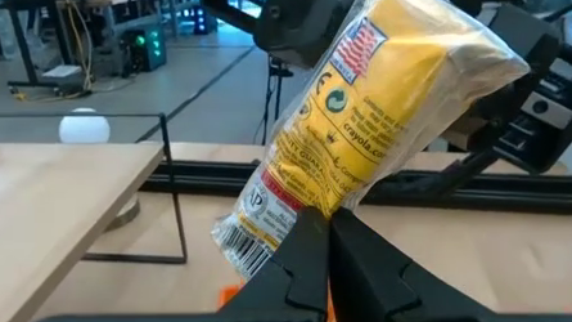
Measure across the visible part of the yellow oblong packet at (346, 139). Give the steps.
Actual size ≈ 8.2 cm
Opposite edges: (237, 269), (458, 9)
Size in the image = sqrt((458 - 237)^2 + (269 - 9)^2) = 341 px
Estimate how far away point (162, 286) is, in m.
0.444
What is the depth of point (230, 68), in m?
4.510
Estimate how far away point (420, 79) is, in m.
0.084
